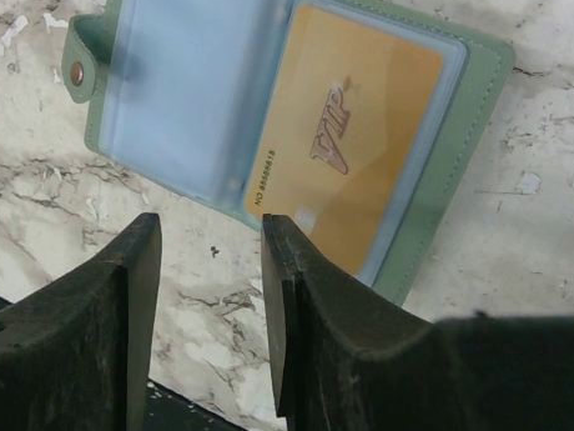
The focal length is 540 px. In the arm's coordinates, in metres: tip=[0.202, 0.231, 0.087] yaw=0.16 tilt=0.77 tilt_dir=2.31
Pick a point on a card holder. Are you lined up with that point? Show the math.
Card holder: at (195, 65)
Going straight down, the gripper lands at: (295, 168)
Offset right in the image ≈ -0.043 m
Offset up in the image ≈ 0.036 m
Image right, in the arm's axes = (cos(yaw), sin(yaw)) = (cos(0.16), sin(0.16)) = (0.987, 0.159)
Image up, in the arm's axes = (-sin(yaw), cos(yaw)) = (-0.159, 0.987)
Move = offset right × image right + offset up × image up = -0.043 × (0.987, 0.159) + 0.036 × (-0.159, 0.987) = (-0.048, 0.029) m
Target = tip + move = (0.202, 0.231) + (-0.048, 0.029) = (0.154, 0.260) m
Length of the move = √((-0.048)² + 0.029²) = 0.056 m
Lined up (within 0.02 m)? 0.056 ≥ 0.02, so no
